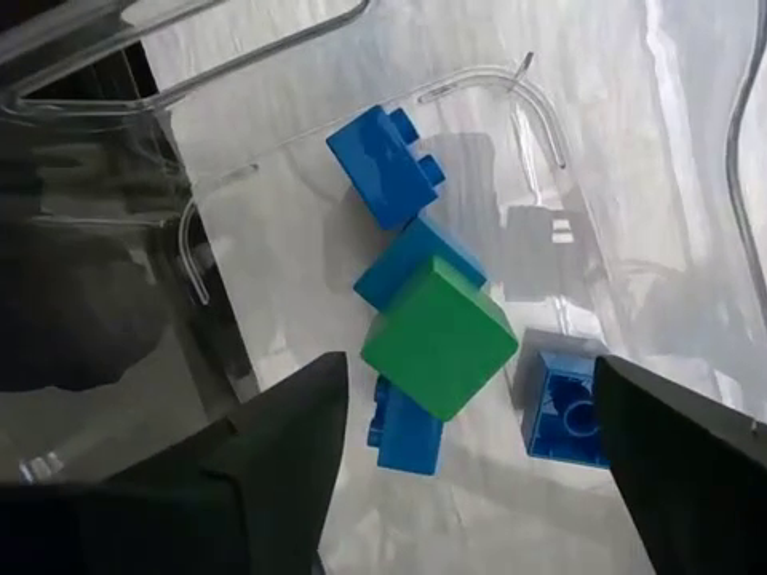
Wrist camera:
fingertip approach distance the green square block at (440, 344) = 3.5cm
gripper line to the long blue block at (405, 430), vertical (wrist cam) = 5.2cm down
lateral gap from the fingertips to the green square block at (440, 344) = 0.8cm to the left
